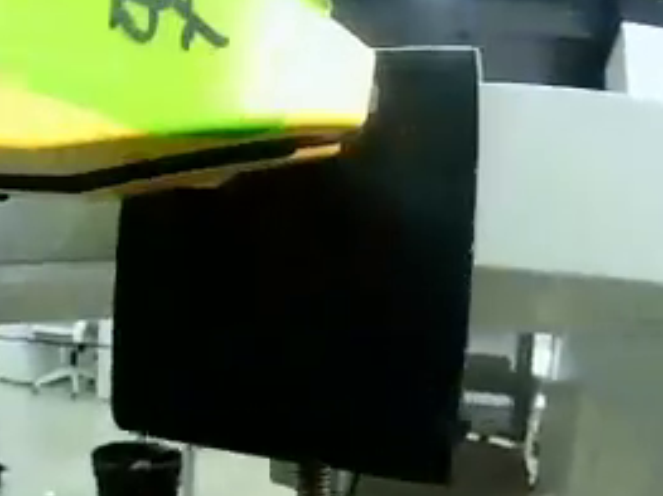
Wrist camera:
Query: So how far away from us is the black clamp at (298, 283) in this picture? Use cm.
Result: Roughly 6.3 centimeters.
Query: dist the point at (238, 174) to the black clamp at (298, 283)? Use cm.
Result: Roughly 1.5 centimeters.
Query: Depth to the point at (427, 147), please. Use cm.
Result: Roughly 6.2 centimeters.
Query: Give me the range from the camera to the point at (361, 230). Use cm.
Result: Roughly 6.2 centimeters.
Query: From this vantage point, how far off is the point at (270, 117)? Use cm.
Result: Roughly 5.0 centimeters.
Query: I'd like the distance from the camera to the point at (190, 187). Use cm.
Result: Roughly 6.8 centimeters.
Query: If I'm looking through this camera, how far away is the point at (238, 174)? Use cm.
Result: Roughly 6.5 centimeters.
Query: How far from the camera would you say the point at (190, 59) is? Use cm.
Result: Roughly 5.0 centimeters.
